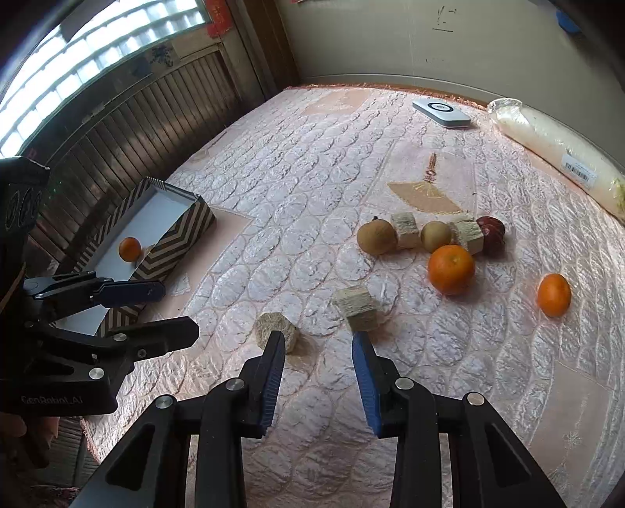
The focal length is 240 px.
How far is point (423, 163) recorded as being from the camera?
8.94 inches

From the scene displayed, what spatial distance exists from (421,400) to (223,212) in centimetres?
25.8

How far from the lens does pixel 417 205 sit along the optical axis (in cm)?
19.8

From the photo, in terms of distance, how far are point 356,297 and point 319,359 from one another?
0.049 meters

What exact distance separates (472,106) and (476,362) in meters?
0.452

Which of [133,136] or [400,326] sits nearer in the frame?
[400,326]

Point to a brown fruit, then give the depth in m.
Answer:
(376,237), 0.166 m

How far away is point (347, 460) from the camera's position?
0.372ft

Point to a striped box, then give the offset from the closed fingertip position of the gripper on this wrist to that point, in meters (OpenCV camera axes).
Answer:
(178, 235), offset (-0.140, -0.079, 0.086)

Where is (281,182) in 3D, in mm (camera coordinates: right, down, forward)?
(-37, -105, 252)

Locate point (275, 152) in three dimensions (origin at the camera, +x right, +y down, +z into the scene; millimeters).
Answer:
(-53, -170, 296)

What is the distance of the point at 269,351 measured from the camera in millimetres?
102

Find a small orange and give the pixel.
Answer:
[554, 295]

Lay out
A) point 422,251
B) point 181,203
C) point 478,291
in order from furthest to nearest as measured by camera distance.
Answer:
point 181,203
point 422,251
point 478,291

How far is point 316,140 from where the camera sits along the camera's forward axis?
0.962ft

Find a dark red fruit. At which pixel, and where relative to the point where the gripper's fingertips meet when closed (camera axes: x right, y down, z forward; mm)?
(492, 231), offset (133, -71, 13)

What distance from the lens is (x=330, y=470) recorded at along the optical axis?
112 mm

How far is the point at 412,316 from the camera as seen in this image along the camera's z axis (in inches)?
5.96

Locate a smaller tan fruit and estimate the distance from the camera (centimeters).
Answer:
(436, 236), 15.7 centimeters

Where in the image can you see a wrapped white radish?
[547, 145]

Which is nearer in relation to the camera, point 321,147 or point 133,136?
point 321,147

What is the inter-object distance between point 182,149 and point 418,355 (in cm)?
62.8

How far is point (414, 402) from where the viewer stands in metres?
0.066
